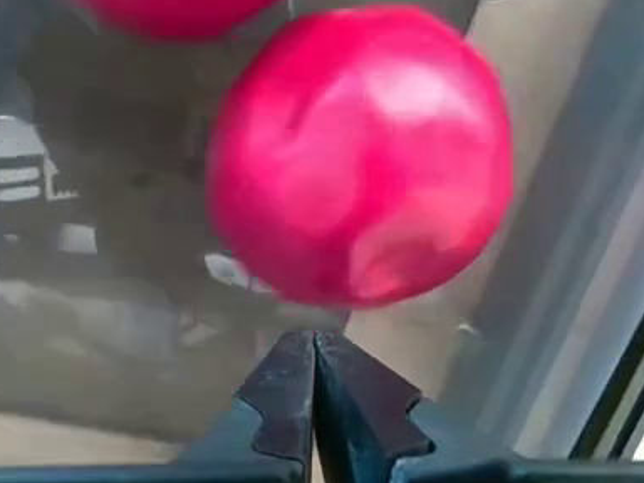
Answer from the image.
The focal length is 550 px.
<question>the red fruit seen at [361, 171], width
I need it in meters. Return JSON.</question>
<answer>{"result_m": 0.062}</answer>
<question>How far off is the red fruit seen at [361, 171] from whoever took this picture, in meters? Return JSON.</question>
<answer>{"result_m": 0.102}</answer>
